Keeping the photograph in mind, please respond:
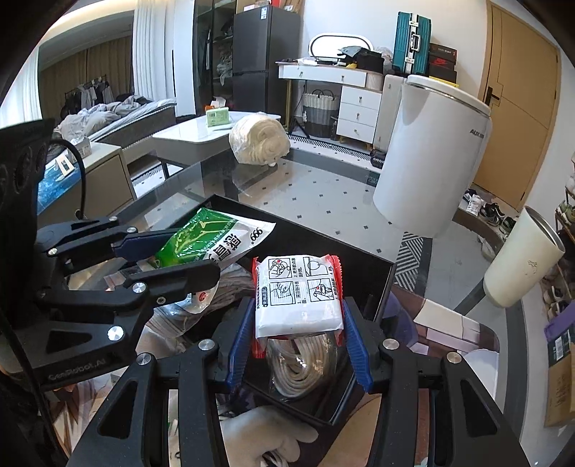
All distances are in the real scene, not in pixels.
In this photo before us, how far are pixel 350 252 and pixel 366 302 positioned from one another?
0.146 feet

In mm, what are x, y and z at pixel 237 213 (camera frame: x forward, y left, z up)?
(190, 55, 31)

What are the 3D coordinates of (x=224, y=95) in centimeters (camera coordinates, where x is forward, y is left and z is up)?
(203.8, 87.5, 181.8)

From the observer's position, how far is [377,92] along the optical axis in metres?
1.36

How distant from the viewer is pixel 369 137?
1.67m

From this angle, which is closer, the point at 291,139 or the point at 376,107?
the point at 376,107

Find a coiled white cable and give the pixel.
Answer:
[298, 363]

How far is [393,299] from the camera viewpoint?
0.702 feet

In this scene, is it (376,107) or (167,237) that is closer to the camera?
(167,237)

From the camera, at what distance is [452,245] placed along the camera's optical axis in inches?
11.45

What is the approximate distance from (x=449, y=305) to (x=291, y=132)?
2.32 metres

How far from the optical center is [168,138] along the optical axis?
2.907ft

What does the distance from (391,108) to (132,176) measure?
2122 millimetres

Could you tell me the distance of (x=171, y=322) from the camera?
0.11m

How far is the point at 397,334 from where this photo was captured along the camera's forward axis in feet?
0.61

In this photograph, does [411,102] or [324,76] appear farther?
[324,76]

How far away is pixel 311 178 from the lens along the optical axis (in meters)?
0.39

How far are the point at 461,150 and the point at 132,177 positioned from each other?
1905 mm
